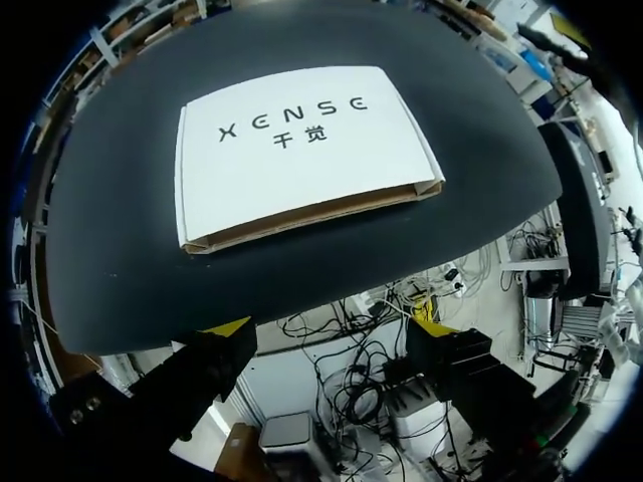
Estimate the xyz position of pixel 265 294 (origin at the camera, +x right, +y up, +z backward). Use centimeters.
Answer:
(-5.2, -3.7, -16.0)

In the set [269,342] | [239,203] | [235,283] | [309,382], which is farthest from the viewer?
[269,342]

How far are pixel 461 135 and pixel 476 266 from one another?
107.3cm

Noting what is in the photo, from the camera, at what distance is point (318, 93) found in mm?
141

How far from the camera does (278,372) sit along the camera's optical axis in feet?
2.532

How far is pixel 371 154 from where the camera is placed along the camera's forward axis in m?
0.141

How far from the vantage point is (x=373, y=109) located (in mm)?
146

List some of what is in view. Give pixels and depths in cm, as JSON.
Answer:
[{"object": "box", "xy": [301, 151], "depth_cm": 13.4}]

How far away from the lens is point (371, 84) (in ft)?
0.492

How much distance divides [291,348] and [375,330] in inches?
14.20

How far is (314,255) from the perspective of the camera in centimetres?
16.8

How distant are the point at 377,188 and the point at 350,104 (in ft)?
0.255

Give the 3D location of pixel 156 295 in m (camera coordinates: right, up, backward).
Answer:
(-0.167, -0.046, -0.147)

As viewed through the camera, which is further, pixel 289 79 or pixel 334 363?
pixel 334 363

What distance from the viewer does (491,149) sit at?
0.212 metres

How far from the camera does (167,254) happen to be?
154mm

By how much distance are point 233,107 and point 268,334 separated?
2.935 feet

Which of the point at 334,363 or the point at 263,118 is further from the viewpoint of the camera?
the point at 334,363
